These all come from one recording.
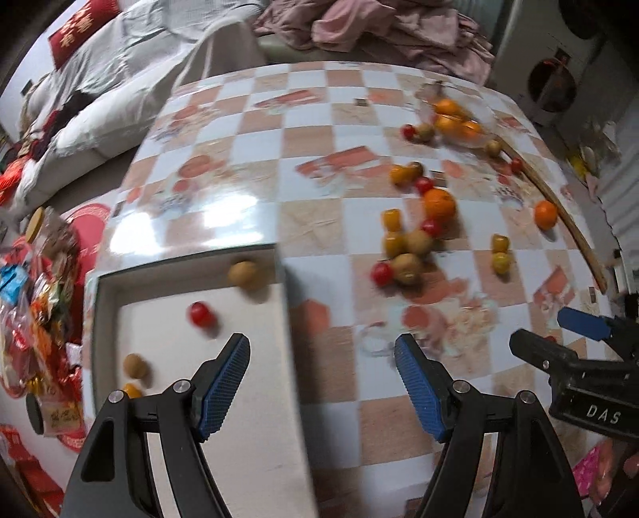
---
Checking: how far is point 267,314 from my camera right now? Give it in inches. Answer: 7.9 inches
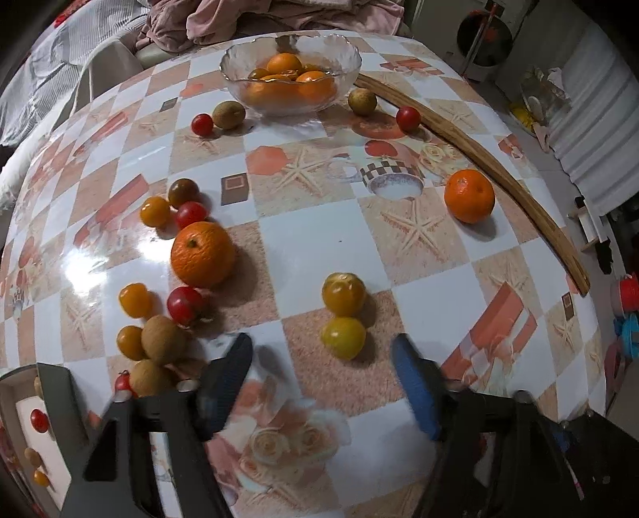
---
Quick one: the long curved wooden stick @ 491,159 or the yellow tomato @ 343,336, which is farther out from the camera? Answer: The long curved wooden stick
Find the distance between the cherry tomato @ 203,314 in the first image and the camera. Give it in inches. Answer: 7.2 inches
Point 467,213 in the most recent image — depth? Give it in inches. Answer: 5.6 inches
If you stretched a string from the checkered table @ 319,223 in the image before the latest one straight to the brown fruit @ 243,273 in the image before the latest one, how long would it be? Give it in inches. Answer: 3.5 inches
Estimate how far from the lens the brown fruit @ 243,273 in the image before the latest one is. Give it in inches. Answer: 7.5 inches
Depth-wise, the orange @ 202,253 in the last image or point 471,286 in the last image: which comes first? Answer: The orange @ 202,253 in the last image
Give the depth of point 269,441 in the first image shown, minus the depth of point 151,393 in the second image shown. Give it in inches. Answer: 2.5 inches
